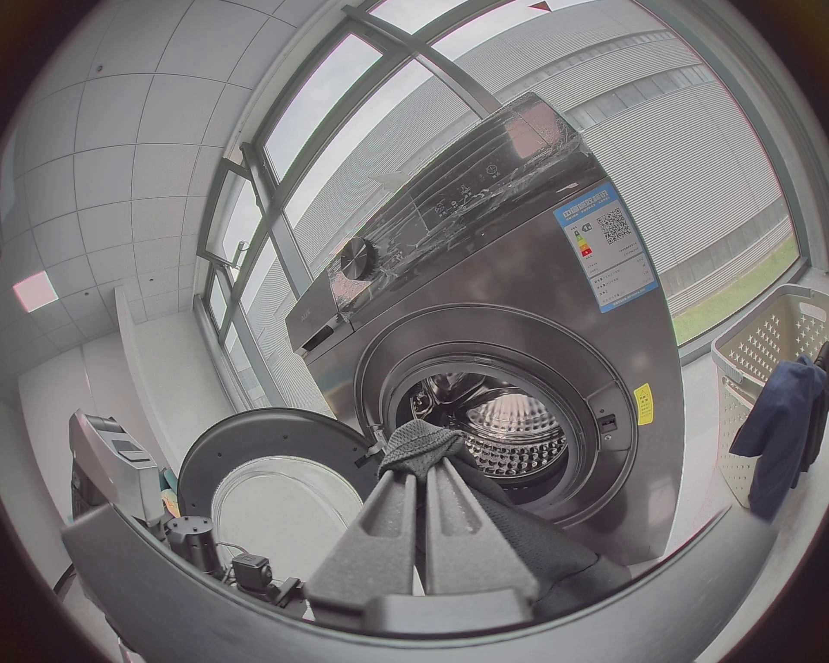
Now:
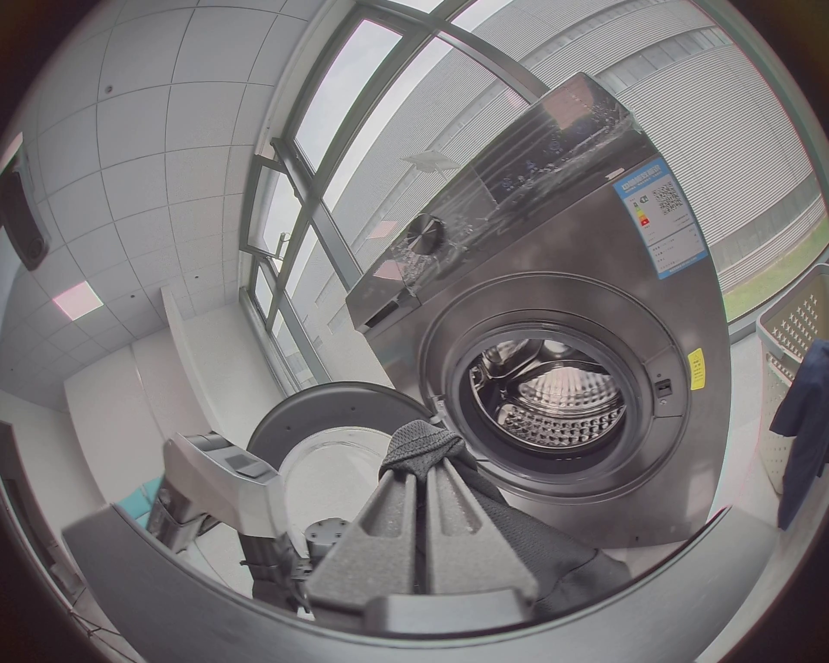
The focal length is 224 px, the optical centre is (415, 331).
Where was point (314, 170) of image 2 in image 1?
[278, 180]
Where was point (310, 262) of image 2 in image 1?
[269, 275]
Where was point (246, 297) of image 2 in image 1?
[200, 305]
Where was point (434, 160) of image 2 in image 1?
[396, 180]
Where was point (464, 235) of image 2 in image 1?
[395, 262]
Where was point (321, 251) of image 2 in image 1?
[278, 265]
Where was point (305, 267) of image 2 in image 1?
[264, 280]
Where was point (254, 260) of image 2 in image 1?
[210, 268]
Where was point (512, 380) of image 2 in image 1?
[461, 406]
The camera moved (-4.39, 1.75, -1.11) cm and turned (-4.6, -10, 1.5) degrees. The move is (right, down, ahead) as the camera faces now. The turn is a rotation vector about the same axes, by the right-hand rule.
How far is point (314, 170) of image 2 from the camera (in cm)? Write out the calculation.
Match in image 1: (278, 180)
Lens distortion: too large to triangulate
Depth by eye ≈ 149.9 cm
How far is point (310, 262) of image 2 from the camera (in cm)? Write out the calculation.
Match in image 1: (269, 275)
Lens distortion: too large to triangulate
Depth by eye ≈ 196.8 cm
